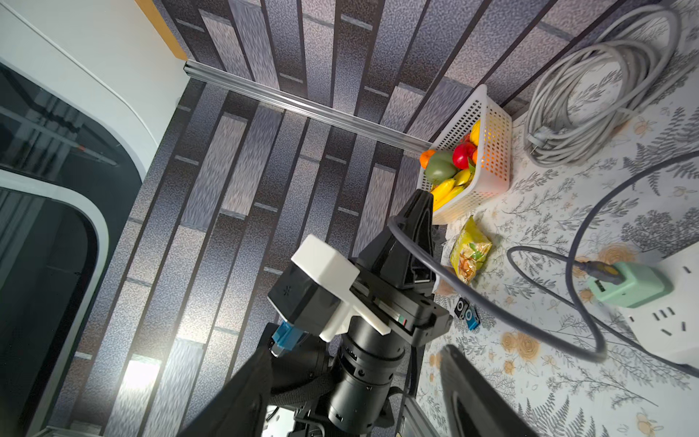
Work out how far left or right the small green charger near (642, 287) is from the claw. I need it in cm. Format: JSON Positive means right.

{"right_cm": 27.2}

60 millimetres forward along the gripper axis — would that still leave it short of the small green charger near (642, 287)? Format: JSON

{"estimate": true}

